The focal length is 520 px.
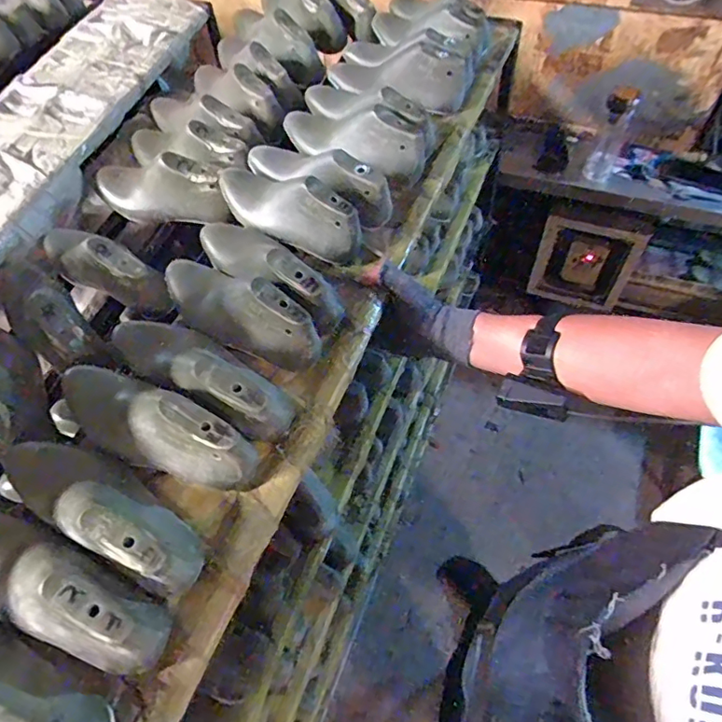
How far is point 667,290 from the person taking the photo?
5.158 feet

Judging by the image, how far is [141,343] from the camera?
585 mm

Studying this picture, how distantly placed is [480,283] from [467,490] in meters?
0.60

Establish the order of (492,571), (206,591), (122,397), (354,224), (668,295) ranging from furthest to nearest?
(668,295), (492,571), (354,224), (122,397), (206,591)

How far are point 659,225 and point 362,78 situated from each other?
2.831 feet

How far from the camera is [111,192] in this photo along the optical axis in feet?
2.68

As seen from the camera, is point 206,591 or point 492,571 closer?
point 206,591

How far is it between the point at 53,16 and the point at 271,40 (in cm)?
51.2

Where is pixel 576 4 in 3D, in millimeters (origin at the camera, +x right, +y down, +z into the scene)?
(445, -738, 1085)

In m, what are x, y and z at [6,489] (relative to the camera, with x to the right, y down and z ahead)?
(-0.345, 0.125, 0.509)

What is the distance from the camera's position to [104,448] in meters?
0.53

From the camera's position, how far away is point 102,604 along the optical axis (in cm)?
38.5

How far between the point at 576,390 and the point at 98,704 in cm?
49.7

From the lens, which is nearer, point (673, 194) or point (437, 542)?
point (673, 194)

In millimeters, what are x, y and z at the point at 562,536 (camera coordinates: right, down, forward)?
(584, 509, 1518)

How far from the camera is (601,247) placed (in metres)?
1.39

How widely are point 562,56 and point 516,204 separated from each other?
333 millimetres

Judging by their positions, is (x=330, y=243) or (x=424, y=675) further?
(x=424, y=675)

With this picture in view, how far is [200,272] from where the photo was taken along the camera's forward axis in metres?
0.64

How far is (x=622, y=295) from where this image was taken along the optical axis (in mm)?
1607

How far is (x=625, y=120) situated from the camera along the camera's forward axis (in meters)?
1.18

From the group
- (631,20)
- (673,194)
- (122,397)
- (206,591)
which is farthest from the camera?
(673,194)

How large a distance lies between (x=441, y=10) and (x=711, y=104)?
65.9cm
